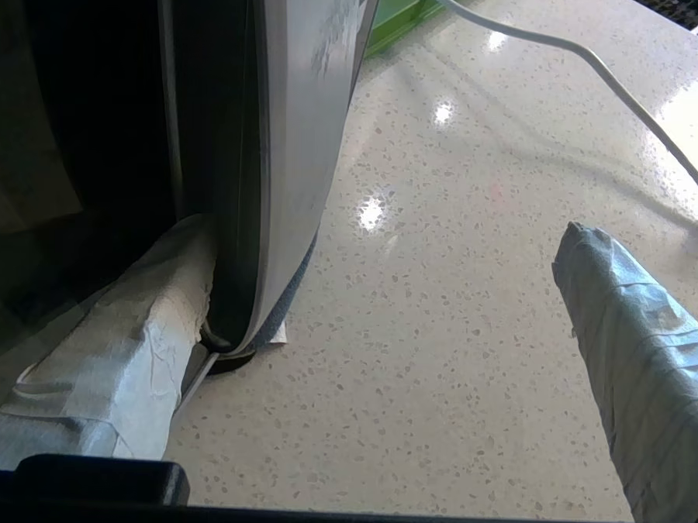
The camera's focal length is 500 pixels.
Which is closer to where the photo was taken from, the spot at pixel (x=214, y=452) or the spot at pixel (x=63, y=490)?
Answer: The spot at pixel (x=63, y=490) is closer.
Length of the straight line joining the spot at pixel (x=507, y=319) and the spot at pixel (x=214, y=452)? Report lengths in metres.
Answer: ~0.187 m
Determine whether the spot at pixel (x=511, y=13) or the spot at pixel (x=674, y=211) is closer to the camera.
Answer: The spot at pixel (x=674, y=211) is in front.
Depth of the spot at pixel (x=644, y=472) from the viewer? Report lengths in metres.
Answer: Its depth is about 0.085 m.
